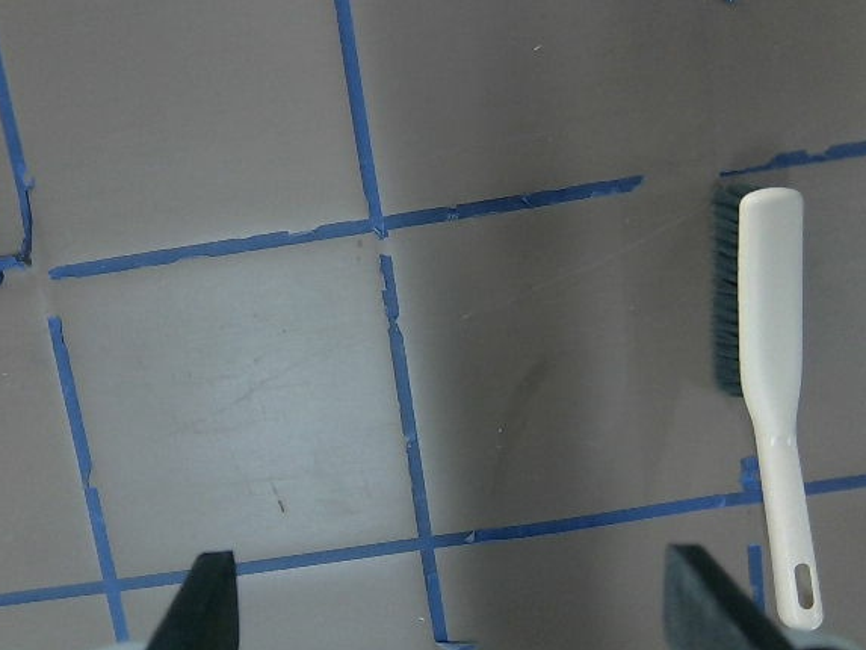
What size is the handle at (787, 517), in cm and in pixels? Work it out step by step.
True size: about 12.6 cm
Edge pixels: (776, 435), (802, 629)
Size in the image = sqrt((802 - 776)^2 + (629 - 435)^2) = 196 px
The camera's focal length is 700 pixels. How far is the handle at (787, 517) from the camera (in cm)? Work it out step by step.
Depth = focal length * true size / size in the image = 700 * 12.6 / 196 = 45.0 cm
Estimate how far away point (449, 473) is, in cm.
51.4
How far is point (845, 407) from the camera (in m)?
0.503
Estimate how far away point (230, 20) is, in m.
0.470
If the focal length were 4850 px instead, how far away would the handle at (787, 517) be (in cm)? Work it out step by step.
Depth = focal length * true size / size in the image = 4850 * 12.6 / 196 = 311.8 cm
